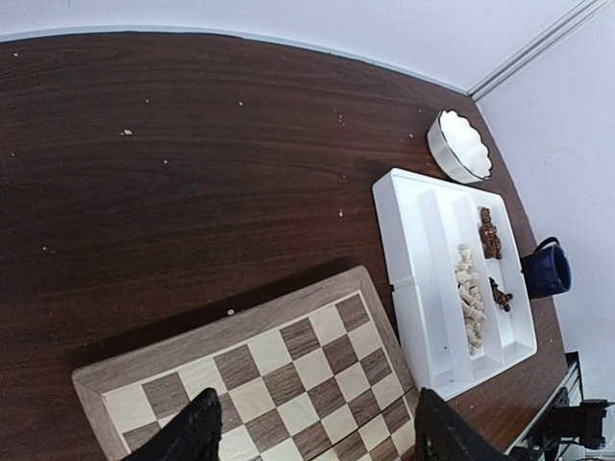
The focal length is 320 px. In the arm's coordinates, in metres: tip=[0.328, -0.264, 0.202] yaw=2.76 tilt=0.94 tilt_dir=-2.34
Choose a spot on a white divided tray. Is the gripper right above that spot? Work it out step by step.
White divided tray: at (428, 215)
Spot straight below the gripper: (215, 382)
Gap right in the image ≈ 0.256 m
Gap up in the image ≈ 0.214 m
Image right, in the arm's axes = (cos(yaw), sin(yaw)) = (cos(2.76), sin(2.76)) = (-0.928, 0.372)
Image up, in the arm's axes = (-sin(yaw), cos(yaw)) = (-0.372, -0.928)
Move = gap right × image right + gap up × image up = 0.256 × (-0.928, 0.372) + 0.214 × (-0.372, -0.928) = (-0.317, -0.103) m
Target = tip + move = (0.328, -0.264) + (-0.317, -0.103) = (0.011, -0.367) m
Length of the move = √((-0.317)² + (-0.103)²) = 0.333 m
Lined up (within 0.02 m)? 0.333 ≥ 0.02, so no
